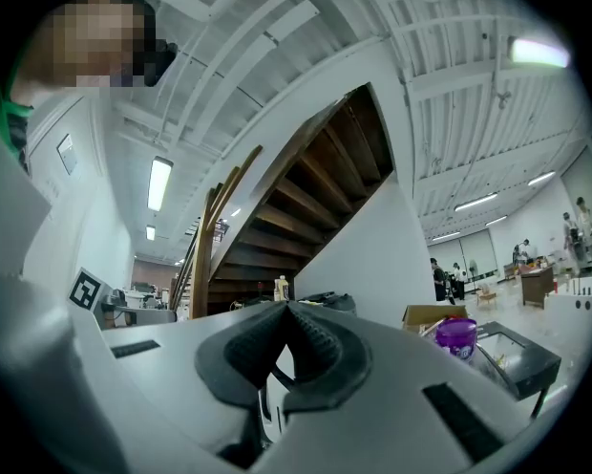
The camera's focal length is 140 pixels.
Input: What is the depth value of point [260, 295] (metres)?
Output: around 1.65 m
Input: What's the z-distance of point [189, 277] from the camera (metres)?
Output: around 1.77 m
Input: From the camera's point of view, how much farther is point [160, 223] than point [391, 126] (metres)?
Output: around 1.78 m
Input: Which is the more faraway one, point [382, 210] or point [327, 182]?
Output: point [382, 210]
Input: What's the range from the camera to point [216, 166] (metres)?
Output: around 1.30 m
